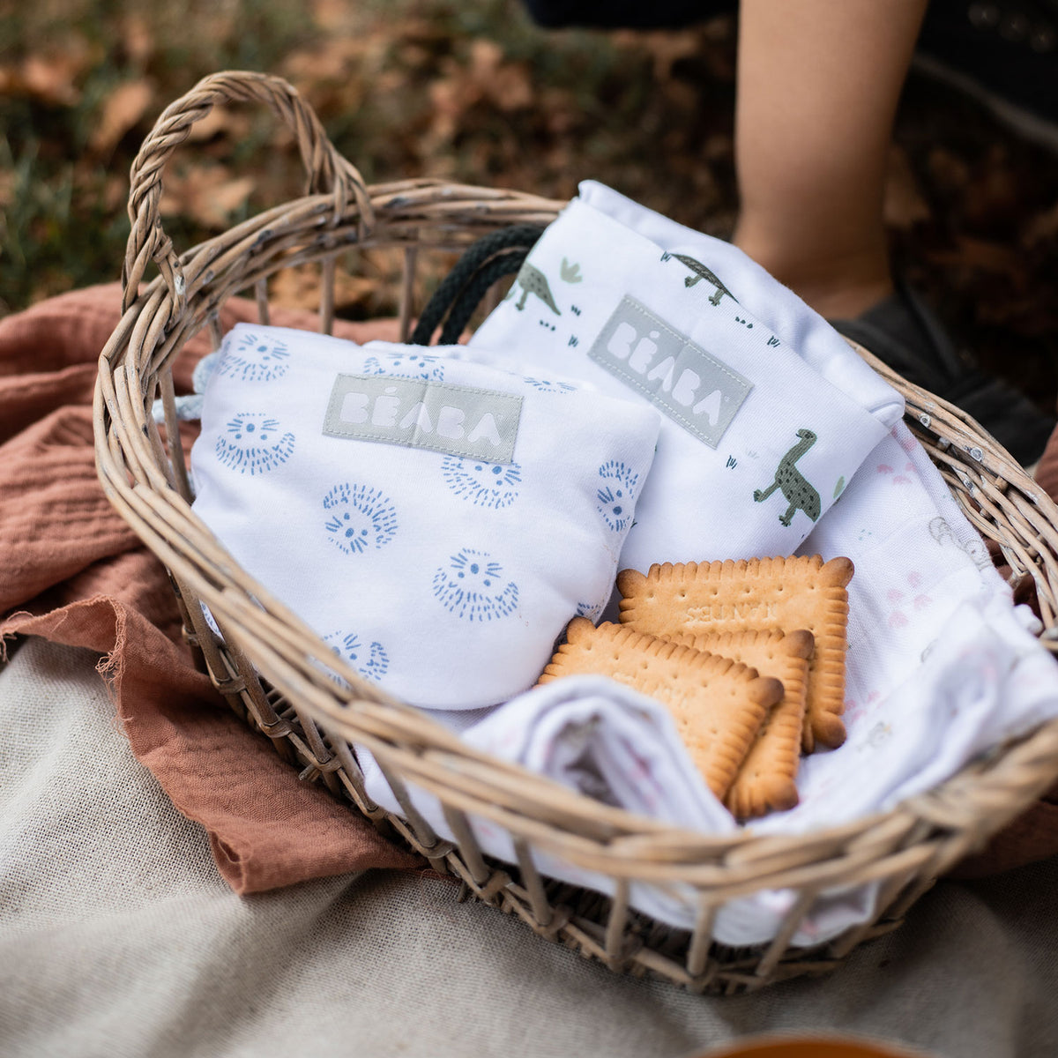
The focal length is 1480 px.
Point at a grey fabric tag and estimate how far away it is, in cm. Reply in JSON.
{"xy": [424, 414], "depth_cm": 48.9}
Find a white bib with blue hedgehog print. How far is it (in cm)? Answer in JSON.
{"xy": [420, 504], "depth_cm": 48.0}
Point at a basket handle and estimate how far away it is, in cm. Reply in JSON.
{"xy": [179, 131], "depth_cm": 47.1}
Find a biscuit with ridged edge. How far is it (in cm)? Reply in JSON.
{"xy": [681, 687], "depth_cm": 44.8}
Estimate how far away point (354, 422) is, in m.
0.490
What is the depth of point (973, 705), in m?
0.406
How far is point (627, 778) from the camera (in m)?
0.410
